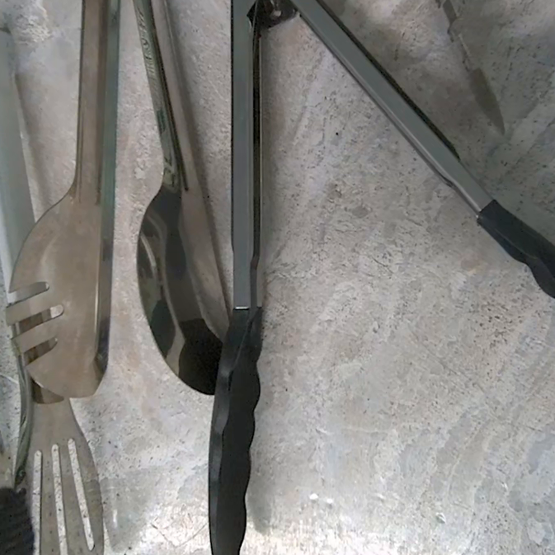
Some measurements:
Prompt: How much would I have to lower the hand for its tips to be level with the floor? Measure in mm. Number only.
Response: 129

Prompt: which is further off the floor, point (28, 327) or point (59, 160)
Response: point (28, 327)

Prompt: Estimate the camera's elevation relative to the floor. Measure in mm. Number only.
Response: 226

